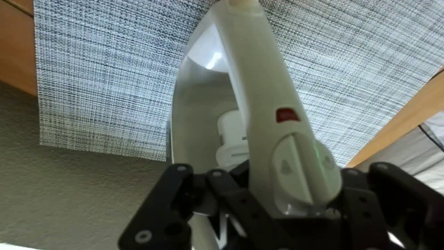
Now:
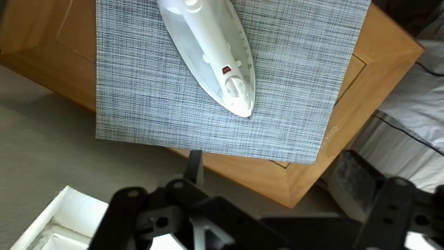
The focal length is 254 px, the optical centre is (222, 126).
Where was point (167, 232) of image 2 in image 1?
on the gripper
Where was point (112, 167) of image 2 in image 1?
[50, 174]
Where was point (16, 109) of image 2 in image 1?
out of view
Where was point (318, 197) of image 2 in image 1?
hidden
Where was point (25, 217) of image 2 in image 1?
out of view
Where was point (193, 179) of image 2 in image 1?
on the gripper
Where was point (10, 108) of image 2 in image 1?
out of view
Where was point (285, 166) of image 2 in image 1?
hidden
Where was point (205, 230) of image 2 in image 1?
on the gripper
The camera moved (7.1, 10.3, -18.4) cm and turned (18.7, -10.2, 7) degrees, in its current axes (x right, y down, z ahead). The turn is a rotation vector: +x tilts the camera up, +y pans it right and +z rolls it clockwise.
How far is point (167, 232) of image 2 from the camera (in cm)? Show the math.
In image 1: it moves with the camera, so can't triangulate
Estimated depth ≈ 11.6 cm
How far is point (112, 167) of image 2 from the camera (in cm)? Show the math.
In image 1: (50, 174)
Lens distortion: small
Corrected for the turn = (50, 174) rotated by (-18.7, 10.2, -7) degrees = (104, 279)
Shift in y = 279 - 167 = 112 px
Pixels from centre = 279 - 126 = 153 px
Depth = (focal length * move down - pixels from centre * move ahead) / shift = (254 * 10.3 - 153 * (-18.4)) / 112 = (2616.2 - (-2815.2)) / 112 = 5431.4 / 112 = 48.5 cm
